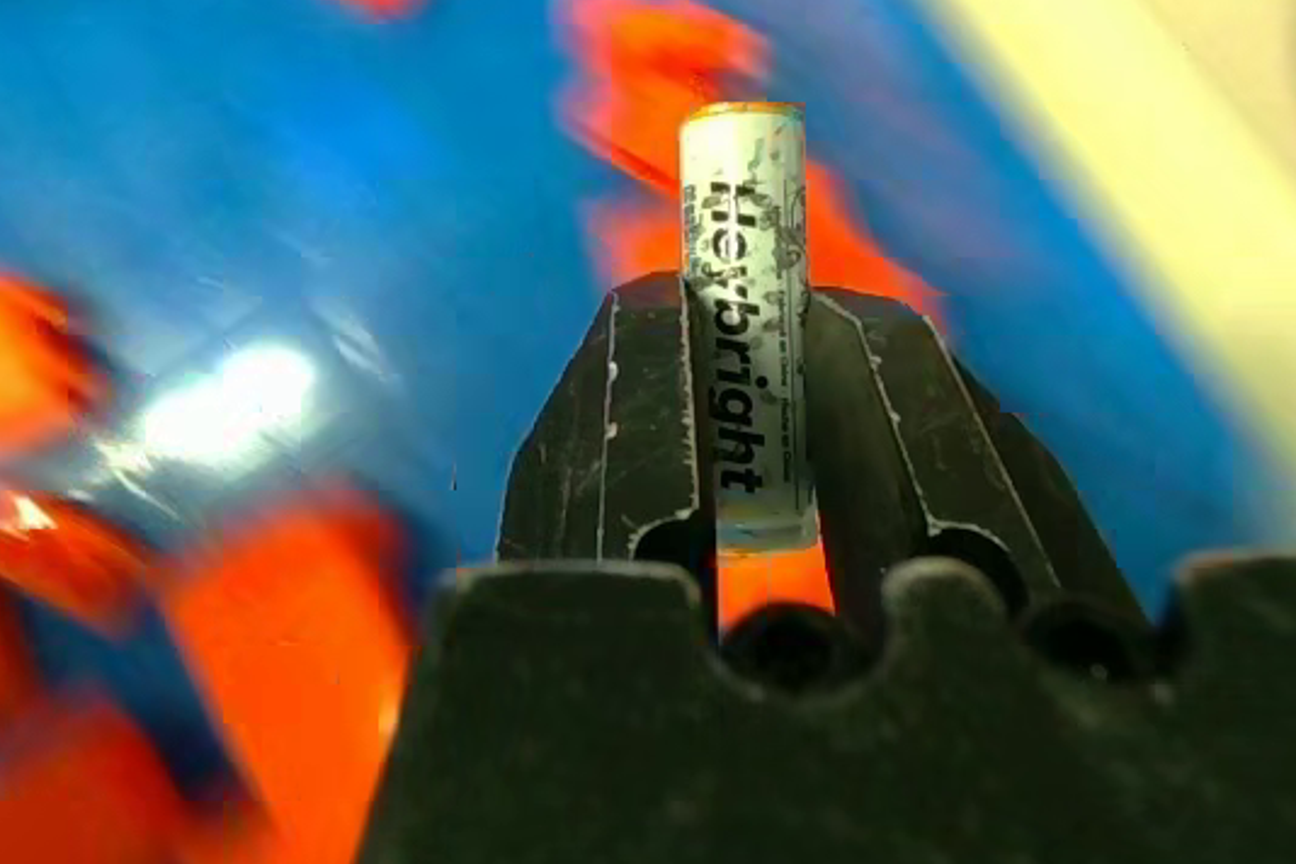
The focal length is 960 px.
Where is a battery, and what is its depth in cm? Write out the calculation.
Location: (741, 149)
Edges: (740, 102), (754, 548)
Size in pixels = sqrt((754 - 740)^2 + (548 - 102)^2) = 446 px
Real size ≈ 4.8 cm
Distance from the camera = focal length * real size / size in pixels = 960 * 4.8 / 446 = 10.3 cm
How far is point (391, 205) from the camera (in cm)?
18.9
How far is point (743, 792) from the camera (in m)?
0.05
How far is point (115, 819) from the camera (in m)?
0.15
